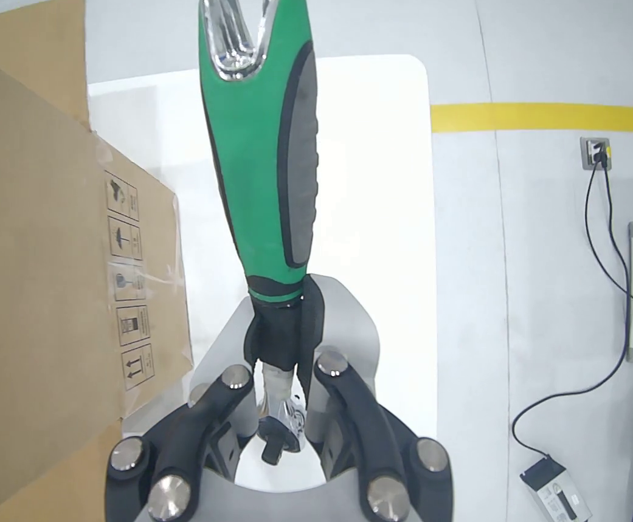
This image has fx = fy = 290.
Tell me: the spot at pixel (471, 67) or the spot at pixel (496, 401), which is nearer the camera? spot at pixel (496, 401)
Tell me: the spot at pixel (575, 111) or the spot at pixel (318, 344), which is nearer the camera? spot at pixel (318, 344)
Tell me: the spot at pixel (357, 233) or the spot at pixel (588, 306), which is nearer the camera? spot at pixel (357, 233)
